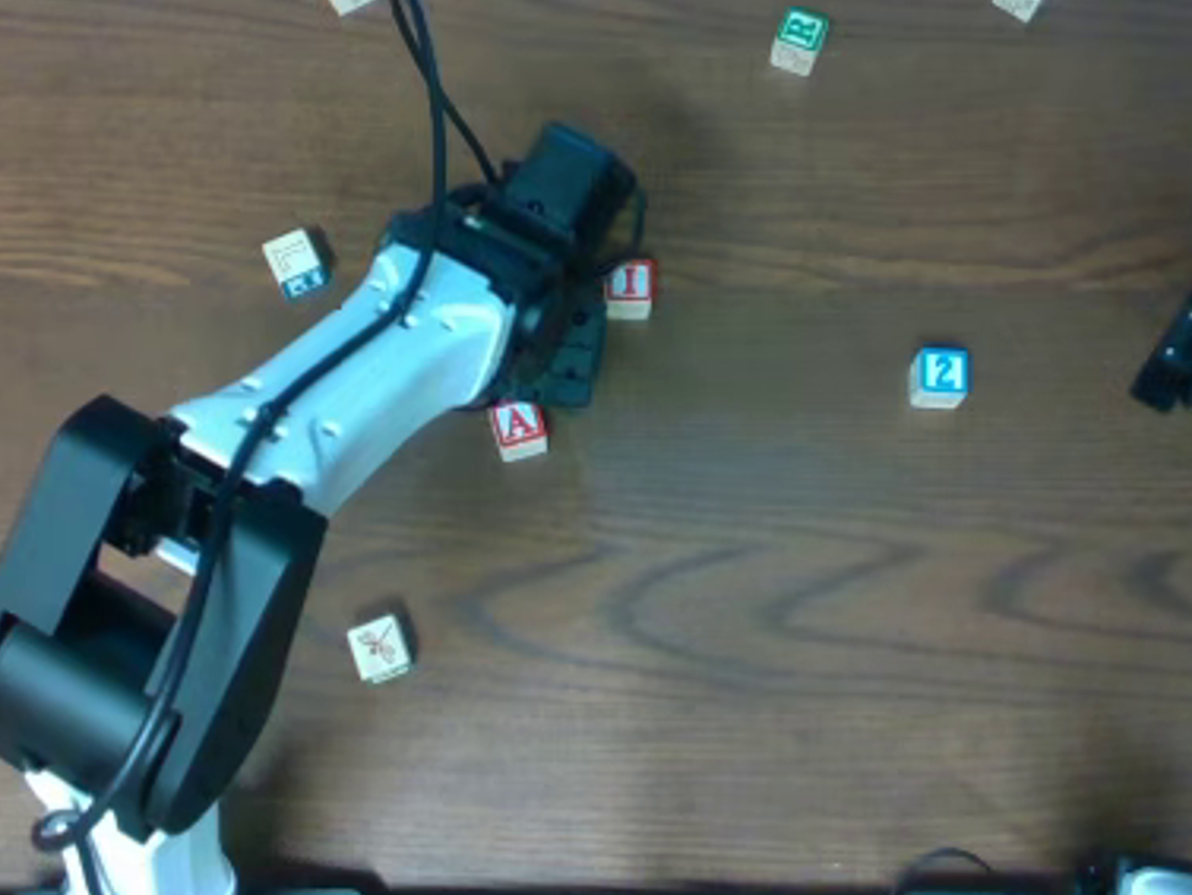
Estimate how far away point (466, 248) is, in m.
0.637
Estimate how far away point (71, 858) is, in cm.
58.8
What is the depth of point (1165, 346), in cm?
68.9
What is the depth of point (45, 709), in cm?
47.6
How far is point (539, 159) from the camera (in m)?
0.710
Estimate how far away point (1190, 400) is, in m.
0.662
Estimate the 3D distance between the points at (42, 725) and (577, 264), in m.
0.352
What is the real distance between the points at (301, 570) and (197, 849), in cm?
21.6
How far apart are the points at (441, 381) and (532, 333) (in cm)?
6.8
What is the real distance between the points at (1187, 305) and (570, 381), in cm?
32.6
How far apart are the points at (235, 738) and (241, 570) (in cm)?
7.7
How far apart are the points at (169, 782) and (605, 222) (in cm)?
37.0
